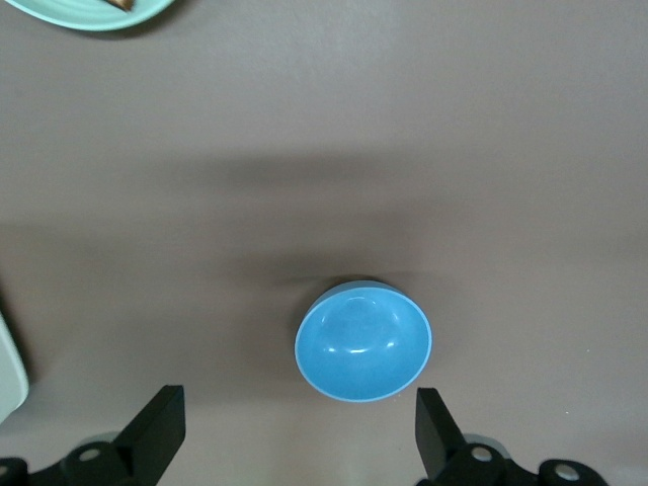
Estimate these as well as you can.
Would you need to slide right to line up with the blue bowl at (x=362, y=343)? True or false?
true
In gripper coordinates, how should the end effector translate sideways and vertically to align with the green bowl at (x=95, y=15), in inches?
left by 6.6 inches and up by 9.0 inches
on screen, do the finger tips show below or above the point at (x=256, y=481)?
above
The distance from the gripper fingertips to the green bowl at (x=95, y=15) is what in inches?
12.7 inches
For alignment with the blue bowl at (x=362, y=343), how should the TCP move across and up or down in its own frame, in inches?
right by 1.9 inches and down by 2.6 inches
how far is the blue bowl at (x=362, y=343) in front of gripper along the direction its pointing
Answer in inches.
10.2 inches
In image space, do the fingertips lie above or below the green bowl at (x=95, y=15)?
below
